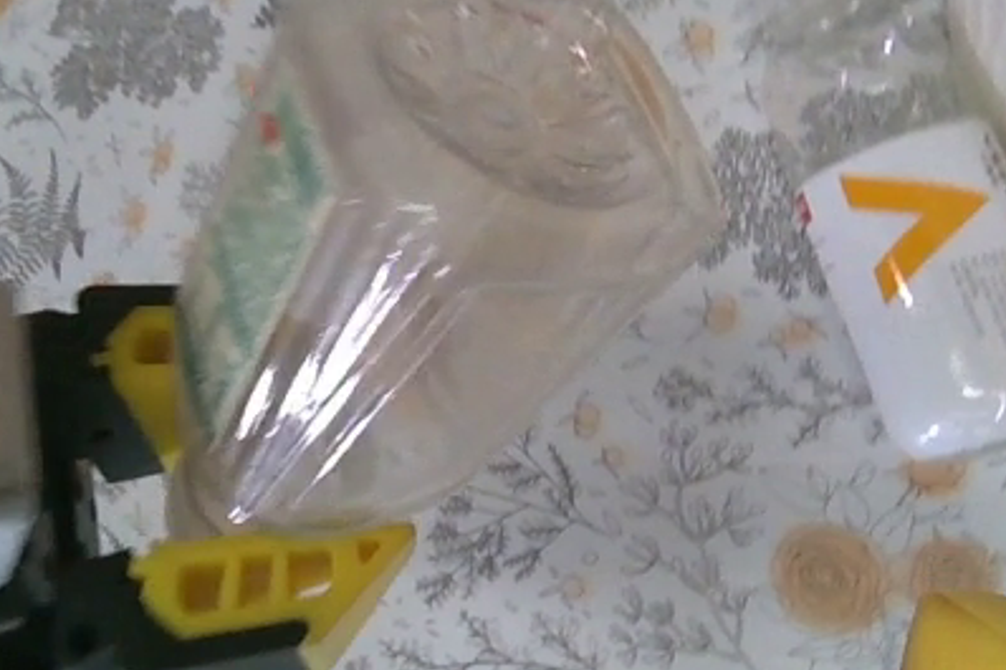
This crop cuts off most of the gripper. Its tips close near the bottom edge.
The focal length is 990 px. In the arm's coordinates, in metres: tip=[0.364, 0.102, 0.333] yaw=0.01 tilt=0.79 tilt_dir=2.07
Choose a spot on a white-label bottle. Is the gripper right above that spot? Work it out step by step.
White-label bottle: at (971, 347)
Spot straight below the gripper: (766, 538)
Offset right in the picture: about 0.072 m
Offset up in the picture: about 0.058 m
Picture right, in the arm's axes = (cos(yaw), sin(yaw)) = (cos(0.01), sin(0.01)) = (1.000, 0.010)
Picture up, in the arm's axes = (-sin(yaw), cos(yaw)) = (-0.010, 1.000)
Move = offset right * picture right + offset up * picture up = 0.072 * (1.000, 0.010) + 0.058 * (-0.010, 1.000) = (0.071, 0.059) m
Goal = tip + move = (0.364, 0.102) + (0.071, 0.059) = (0.435, 0.161) m
Distance to move = sqrt(0.071^2 + 0.059^2) = 0.092 m
Lined up (within 0.02 m)? 0.092 >= 0.02, so no
